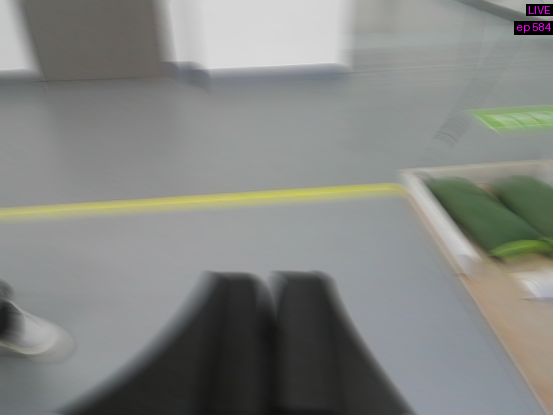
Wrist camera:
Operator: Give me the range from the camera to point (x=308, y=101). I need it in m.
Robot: 2.76 m from the camera.
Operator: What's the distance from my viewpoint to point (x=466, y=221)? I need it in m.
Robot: Roughly 1.55 m from the viewpoint.
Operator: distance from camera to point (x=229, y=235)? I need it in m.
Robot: That's 1.65 m.
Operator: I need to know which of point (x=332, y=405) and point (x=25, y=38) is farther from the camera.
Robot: My answer is point (x=25, y=38).
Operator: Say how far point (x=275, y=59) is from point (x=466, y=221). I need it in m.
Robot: They're about 1.85 m apart.
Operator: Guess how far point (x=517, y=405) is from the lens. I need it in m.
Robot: 1.07 m.
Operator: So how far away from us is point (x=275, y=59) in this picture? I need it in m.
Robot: Approximately 2.96 m.
